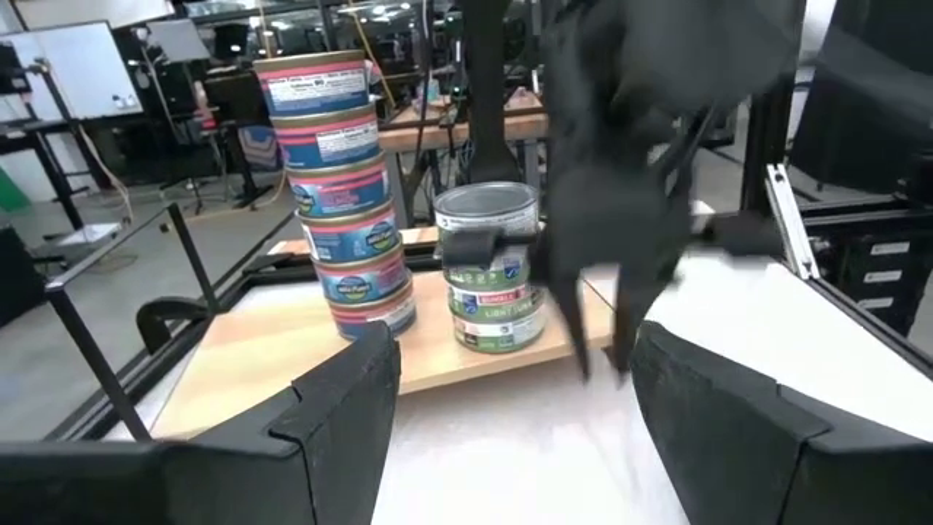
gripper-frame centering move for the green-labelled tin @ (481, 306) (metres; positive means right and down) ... -0.002, 0.105
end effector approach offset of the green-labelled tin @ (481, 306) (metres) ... 0.250
